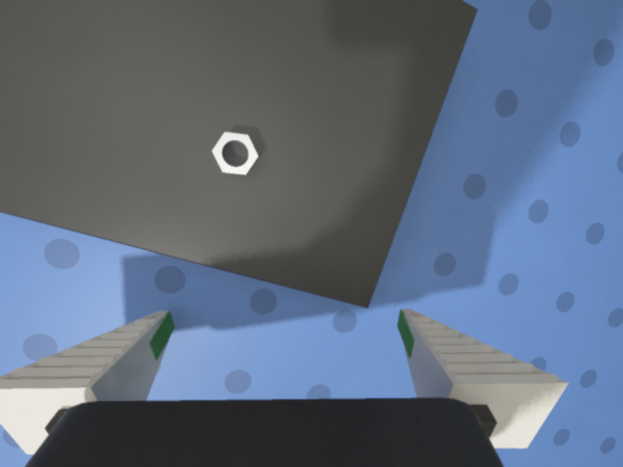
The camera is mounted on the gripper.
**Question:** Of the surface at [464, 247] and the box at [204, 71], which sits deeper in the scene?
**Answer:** The surface at [464, 247].

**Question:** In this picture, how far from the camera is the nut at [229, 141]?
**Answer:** It's roughly 0.094 m from the lens.

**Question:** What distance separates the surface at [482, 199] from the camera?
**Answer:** Estimated at 0.151 m.

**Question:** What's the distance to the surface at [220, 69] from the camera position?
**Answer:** It's 0.095 m away.

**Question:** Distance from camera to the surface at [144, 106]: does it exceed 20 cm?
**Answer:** nope

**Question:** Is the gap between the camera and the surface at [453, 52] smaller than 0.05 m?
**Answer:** nope

